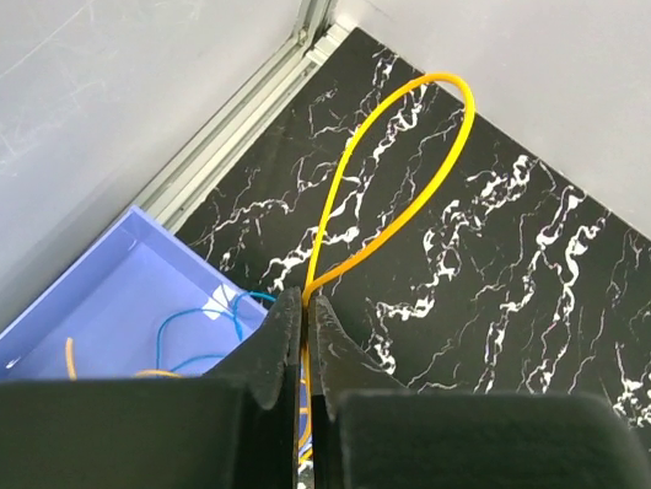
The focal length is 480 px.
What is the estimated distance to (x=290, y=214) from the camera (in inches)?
19.45

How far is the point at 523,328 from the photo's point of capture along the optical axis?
1.713 feet

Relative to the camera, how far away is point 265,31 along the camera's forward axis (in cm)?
51.9

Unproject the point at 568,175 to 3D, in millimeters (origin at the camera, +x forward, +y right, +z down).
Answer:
(606, 305, -87)

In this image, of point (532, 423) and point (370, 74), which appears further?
point (370, 74)

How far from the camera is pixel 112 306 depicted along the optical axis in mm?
417

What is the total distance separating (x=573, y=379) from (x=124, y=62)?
1.720 ft

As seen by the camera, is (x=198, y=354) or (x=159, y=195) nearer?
(x=198, y=354)

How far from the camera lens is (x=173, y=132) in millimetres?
476

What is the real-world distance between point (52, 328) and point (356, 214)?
12.08 inches

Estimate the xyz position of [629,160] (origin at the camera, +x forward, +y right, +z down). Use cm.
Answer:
(54.1, 34.1, -9.5)

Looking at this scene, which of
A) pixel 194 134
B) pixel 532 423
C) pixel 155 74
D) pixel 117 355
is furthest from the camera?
pixel 194 134

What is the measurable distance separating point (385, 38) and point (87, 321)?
46.6cm

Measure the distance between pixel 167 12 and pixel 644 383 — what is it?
60.4cm

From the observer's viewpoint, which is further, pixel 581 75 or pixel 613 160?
pixel 613 160

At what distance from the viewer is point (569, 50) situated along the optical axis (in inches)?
18.95

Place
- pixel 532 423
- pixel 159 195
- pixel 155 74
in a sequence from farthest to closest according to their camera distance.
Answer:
pixel 159 195
pixel 155 74
pixel 532 423

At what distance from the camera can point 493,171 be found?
582 millimetres

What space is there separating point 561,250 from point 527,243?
47mm

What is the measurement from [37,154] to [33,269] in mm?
136

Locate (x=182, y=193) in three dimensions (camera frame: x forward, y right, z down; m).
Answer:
(0.485, -0.146, -0.052)

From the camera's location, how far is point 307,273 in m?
0.475

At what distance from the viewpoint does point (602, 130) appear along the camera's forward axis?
1.741 ft
